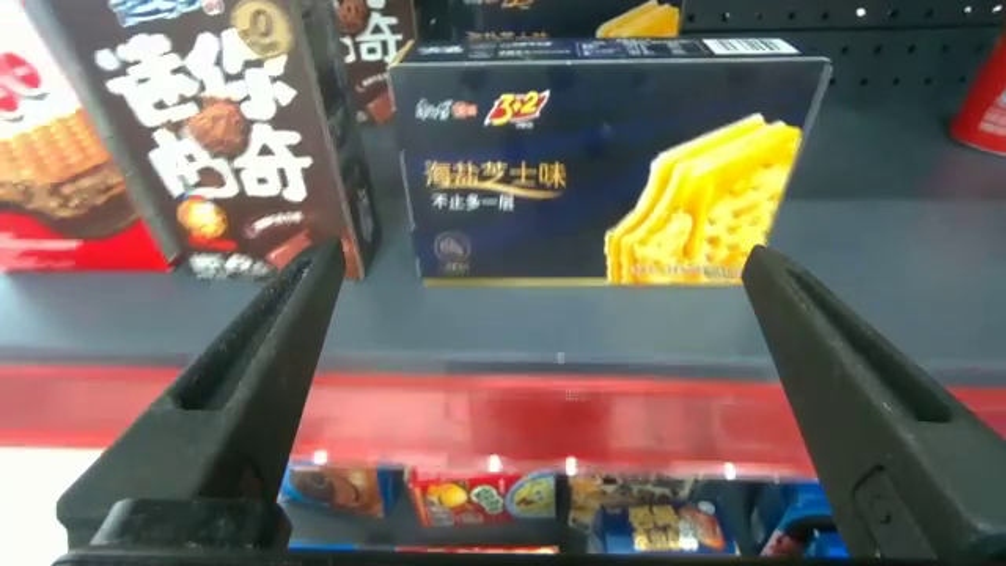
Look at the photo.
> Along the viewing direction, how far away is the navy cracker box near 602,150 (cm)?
21cm
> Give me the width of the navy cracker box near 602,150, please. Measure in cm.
11cm
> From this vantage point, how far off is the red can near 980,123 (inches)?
13in
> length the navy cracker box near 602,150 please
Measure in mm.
163mm
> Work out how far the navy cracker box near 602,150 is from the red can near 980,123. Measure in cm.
31cm
